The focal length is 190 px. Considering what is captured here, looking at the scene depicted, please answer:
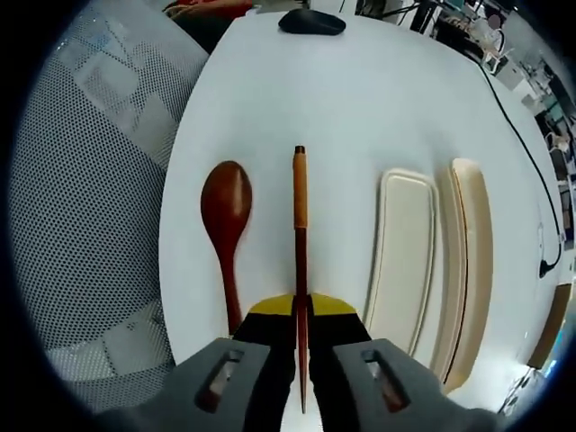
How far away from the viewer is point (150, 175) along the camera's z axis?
14.9cm

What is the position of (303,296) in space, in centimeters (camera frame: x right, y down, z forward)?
(0.4, 5.4, 11.2)

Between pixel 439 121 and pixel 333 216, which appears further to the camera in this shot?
pixel 439 121

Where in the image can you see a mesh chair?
(89, 180)

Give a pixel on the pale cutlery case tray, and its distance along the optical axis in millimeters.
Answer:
(402, 256), 125 millimeters

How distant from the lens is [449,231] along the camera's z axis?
125 millimetres

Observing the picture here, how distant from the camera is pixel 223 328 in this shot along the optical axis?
0.381 feet

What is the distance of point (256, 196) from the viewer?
0.449ft

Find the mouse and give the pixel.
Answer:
[310, 22]

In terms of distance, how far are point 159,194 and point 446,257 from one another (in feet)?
0.920

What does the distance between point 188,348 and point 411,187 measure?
0.233m

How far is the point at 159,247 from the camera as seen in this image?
129mm

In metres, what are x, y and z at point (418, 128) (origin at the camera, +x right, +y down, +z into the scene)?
(0.122, -0.084, 0.150)

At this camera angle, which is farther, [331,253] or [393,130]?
[393,130]

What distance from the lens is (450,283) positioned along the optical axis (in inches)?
4.58

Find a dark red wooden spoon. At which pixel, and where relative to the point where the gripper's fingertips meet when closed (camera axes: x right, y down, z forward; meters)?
(226,215), offset (-0.059, -0.052, -0.005)

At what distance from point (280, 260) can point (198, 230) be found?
67 millimetres

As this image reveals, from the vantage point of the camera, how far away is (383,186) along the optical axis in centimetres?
13.5

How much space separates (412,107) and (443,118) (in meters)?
0.047

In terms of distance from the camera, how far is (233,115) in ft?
0.504
